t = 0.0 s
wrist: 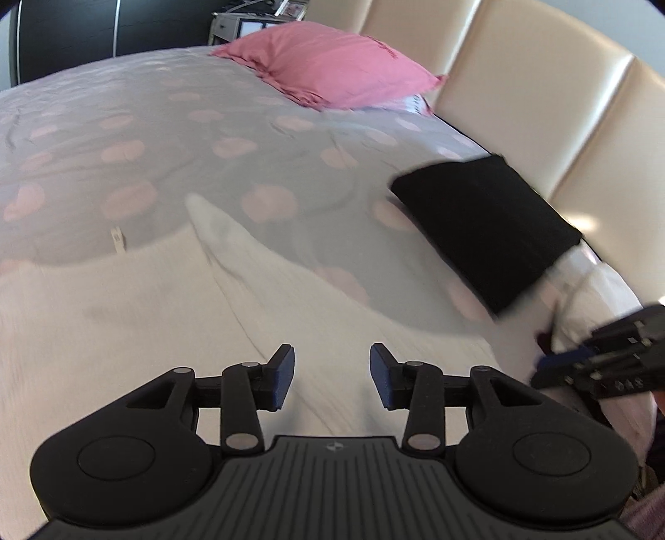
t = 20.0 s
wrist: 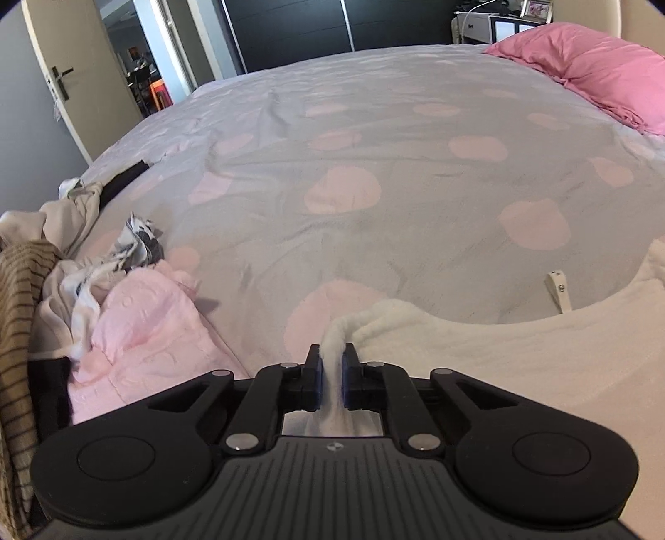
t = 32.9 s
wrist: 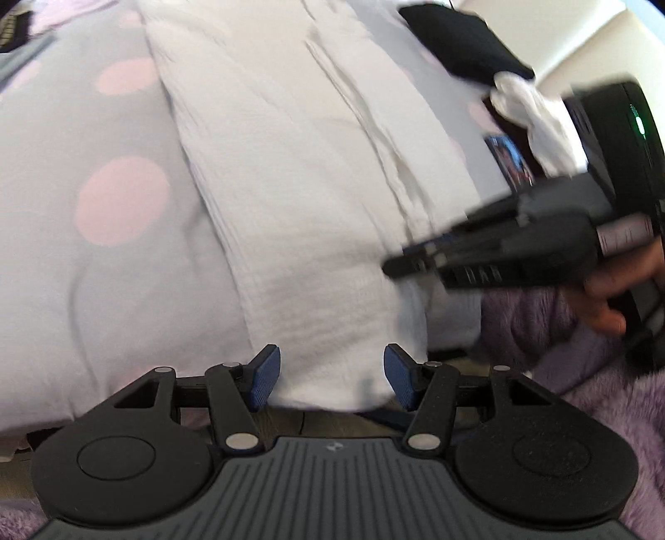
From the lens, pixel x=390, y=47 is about 0.399 metres away.
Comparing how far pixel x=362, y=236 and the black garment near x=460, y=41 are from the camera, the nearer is pixel x=362, y=236.
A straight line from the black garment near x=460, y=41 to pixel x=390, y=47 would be 0.153 metres long.
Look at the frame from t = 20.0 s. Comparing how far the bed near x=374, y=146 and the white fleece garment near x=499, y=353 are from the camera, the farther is the bed.
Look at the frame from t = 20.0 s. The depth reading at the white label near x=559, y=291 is 0.167 metres.
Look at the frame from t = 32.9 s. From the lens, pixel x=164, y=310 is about 0.165 metres away.
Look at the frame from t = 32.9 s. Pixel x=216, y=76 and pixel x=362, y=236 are 0.205 metres apart.
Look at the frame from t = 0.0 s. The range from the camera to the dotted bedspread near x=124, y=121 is 0.425 metres.
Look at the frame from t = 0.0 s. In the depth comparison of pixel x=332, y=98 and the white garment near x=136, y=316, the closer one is the white garment near x=136, y=316.
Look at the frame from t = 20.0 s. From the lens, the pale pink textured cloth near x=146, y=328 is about 0.173 metres away.
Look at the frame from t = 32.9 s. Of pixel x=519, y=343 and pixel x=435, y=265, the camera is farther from pixel x=519, y=343.
